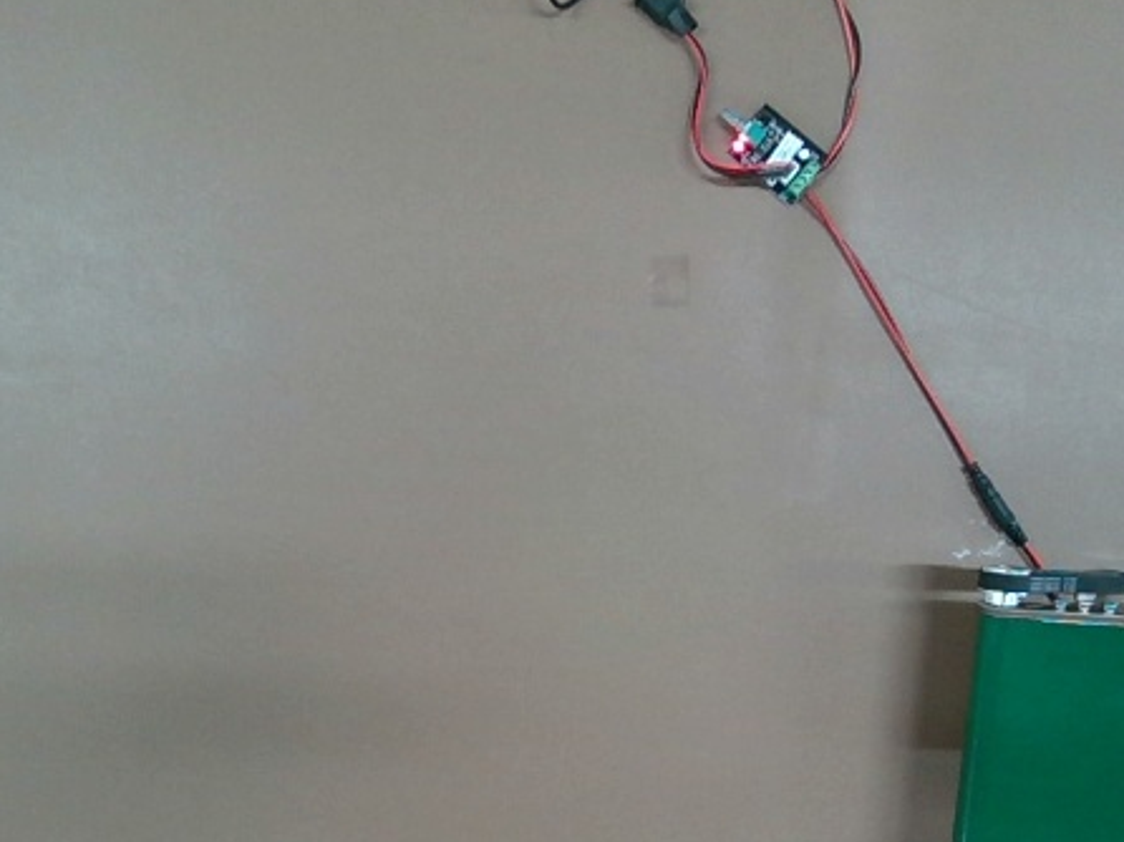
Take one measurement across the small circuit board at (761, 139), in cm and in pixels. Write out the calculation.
Actual size ≈ 6.0 cm
Endpoints: (734, 115), (811, 183)
Apparent size = √((811 − 734)² + (183 − 115)²) = 103 px
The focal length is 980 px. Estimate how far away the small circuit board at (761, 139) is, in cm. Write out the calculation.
Distance = focal length × actual size / apparent size = 980 × 6.0 / 103 = 57.1 cm
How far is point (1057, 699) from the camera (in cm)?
54.7
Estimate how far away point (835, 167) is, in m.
0.572
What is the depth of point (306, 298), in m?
0.572
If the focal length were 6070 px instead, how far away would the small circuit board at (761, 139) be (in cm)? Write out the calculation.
Distance = focal length × actual size / apparent size = 6070 × 6.0 / 103 = 353.6 cm
